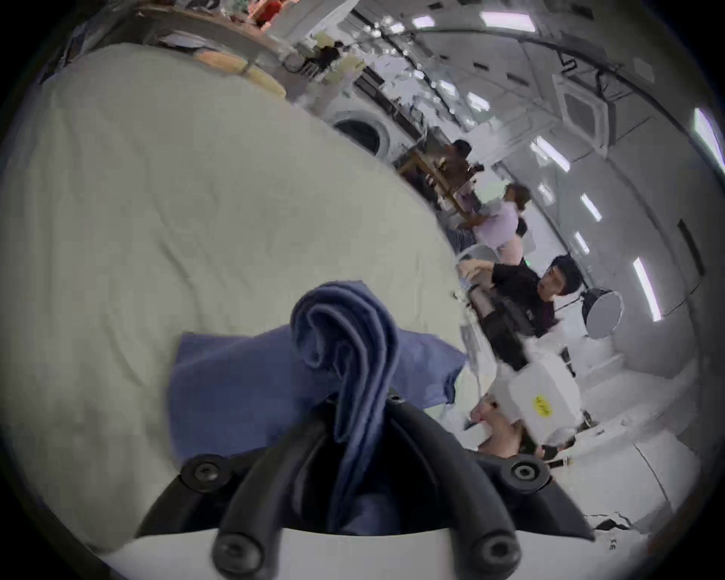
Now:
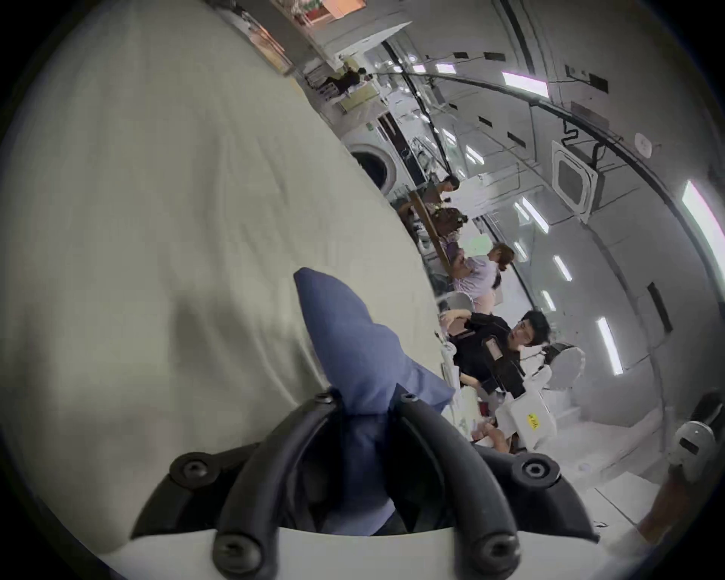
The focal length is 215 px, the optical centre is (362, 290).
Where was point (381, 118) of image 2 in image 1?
[358, 84]
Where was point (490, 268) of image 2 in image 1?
[509, 212]
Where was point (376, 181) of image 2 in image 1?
[369, 146]
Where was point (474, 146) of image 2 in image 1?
[477, 93]
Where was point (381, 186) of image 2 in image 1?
[375, 150]
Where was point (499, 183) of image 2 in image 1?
[509, 126]
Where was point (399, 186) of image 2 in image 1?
[395, 146]
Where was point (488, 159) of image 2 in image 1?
[493, 104]
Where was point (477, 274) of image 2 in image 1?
[497, 221]
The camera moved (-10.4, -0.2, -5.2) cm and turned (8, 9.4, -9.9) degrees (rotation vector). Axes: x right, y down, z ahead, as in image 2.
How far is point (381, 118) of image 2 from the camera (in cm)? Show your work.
Same point in image 1: (358, 84)
Lens distortion: too large to triangulate
Depth ≈ 96.0 cm
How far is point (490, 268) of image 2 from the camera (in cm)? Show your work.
Same point in image 1: (509, 212)
Lens distortion: too large to triangulate
Depth ≈ 158.6 cm
